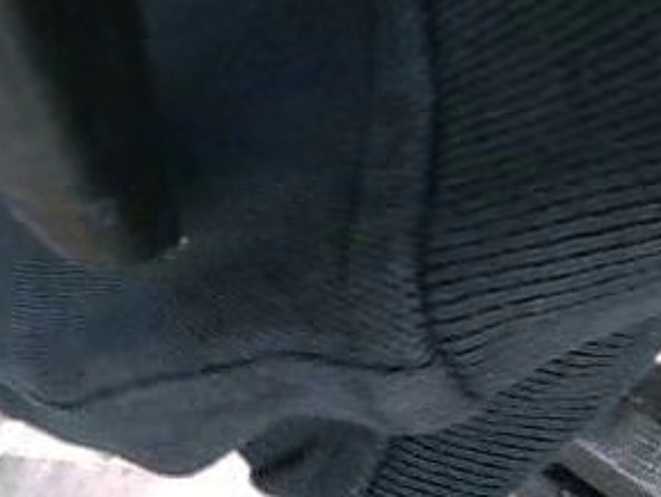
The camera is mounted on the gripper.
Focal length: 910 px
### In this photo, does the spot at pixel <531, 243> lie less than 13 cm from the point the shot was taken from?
Yes

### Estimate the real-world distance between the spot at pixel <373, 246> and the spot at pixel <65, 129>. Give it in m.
0.027 m

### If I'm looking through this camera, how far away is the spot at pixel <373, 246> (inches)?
3.1 in

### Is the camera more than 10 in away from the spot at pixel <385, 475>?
No

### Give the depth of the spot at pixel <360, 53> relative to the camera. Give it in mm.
82 mm

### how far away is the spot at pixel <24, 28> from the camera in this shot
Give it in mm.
63 mm

